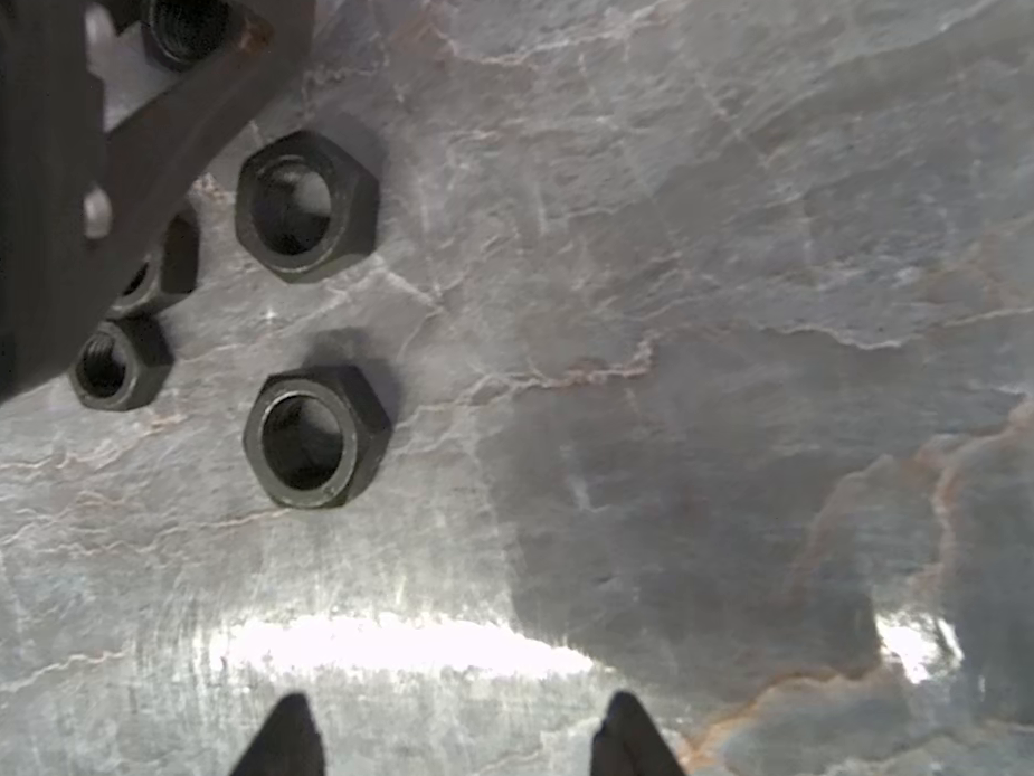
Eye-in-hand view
Question: I'd like to know the width of the black nut at (305, 190).
A. 45 mm
B. 79 mm
C. 26 mm
D. 138 mm
Answer: C

